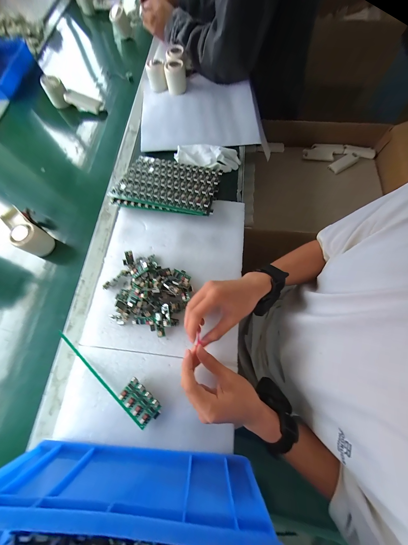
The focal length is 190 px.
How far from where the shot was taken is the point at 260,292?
320 mm

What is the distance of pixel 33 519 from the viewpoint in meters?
0.17

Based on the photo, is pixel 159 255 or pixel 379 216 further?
pixel 159 255

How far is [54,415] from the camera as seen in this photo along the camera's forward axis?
1.079ft

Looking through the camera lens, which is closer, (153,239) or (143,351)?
(143,351)

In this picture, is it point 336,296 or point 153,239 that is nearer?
point 336,296

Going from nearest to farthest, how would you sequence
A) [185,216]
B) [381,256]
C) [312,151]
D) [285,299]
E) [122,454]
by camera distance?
1. [381,256]
2. [122,454]
3. [185,216]
4. [285,299]
5. [312,151]

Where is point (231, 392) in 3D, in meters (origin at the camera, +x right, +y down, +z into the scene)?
(0.037, 0.163, 0.256)

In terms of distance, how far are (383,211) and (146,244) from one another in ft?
1.23

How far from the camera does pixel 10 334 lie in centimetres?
37.9

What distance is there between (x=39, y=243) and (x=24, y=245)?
0.96 inches

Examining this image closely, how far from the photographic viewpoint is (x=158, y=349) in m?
0.33

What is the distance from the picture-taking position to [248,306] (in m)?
0.31

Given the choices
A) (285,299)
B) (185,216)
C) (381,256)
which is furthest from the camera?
(285,299)

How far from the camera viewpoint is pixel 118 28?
2.223ft

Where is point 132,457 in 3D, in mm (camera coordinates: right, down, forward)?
(-105, 271, 276)

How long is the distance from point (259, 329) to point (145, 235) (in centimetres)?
35.1

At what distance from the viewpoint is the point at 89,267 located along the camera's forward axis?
1.360 ft

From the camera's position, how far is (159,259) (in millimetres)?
382

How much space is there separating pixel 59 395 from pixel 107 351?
122mm

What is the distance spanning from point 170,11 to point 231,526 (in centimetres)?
115.3

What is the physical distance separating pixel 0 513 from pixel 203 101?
0.84 m

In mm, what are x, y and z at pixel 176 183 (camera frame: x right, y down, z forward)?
(-62, -201, 426)
